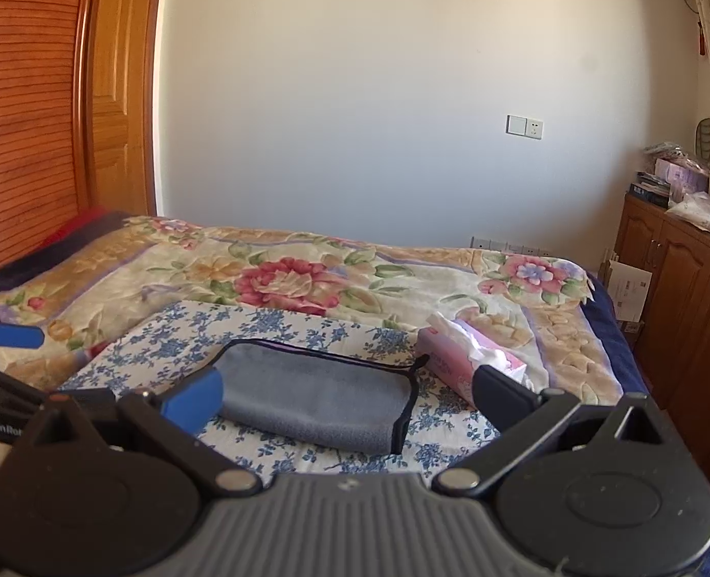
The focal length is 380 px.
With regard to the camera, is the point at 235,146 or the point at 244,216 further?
the point at 244,216

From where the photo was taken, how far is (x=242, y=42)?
1587 mm

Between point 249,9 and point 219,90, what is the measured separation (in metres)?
0.475

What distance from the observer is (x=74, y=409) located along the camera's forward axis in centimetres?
6.8

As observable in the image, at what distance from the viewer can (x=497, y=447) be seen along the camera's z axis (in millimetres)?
66

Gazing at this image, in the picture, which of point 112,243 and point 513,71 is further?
point 513,71

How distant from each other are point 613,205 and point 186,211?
235.4 cm

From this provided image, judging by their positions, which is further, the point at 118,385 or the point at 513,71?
the point at 513,71

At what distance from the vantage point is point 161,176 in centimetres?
199.4

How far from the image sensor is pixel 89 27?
725mm

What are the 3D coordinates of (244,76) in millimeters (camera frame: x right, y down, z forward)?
(-564, -1086, 1669)

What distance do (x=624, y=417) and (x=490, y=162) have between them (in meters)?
1.773

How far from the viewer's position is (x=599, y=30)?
121.2 cm

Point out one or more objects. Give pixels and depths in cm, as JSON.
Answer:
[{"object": "orange-brown wooden door", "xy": [117, 78], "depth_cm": 144.3}]

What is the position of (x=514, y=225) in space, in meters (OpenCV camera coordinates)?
(0.781, -0.303, 1.725)

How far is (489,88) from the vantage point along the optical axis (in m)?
1.485

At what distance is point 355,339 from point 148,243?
0.724 m

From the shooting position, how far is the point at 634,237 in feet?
4.680
